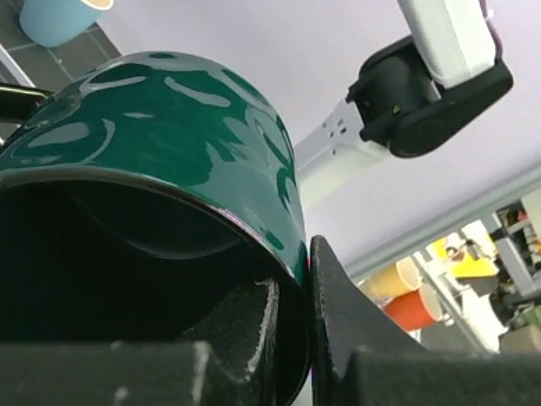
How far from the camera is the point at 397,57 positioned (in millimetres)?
489

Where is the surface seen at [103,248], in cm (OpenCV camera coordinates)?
(-5.3, 1.4, 18.0)

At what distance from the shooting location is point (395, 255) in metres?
0.971

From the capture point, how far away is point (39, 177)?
0.102m

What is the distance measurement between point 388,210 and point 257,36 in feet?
1.214

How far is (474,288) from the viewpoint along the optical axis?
63.57 inches

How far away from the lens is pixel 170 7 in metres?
0.878

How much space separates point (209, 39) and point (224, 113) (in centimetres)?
79.6

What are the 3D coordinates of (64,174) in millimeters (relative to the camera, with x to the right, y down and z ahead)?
(-37, -5, 101)

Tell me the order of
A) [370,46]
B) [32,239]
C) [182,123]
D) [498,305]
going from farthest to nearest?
[498,305], [370,46], [32,239], [182,123]

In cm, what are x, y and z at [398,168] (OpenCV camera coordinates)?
(21.5, -5.8, 90.5)

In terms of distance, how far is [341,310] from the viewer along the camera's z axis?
8.8cm

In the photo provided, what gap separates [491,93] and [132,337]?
1.266 ft

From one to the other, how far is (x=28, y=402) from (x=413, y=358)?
0.023 m

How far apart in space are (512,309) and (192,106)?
1.557m

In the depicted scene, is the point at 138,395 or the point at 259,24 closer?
the point at 138,395

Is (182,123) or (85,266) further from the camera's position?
(85,266)

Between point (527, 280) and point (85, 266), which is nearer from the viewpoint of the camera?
point (85, 266)

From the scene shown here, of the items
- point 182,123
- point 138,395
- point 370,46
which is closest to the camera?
point 138,395

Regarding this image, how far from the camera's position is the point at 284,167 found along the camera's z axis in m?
0.140

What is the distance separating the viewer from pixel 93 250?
17.7 cm

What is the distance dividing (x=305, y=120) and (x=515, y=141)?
0.340 metres

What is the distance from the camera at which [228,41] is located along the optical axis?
881 mm
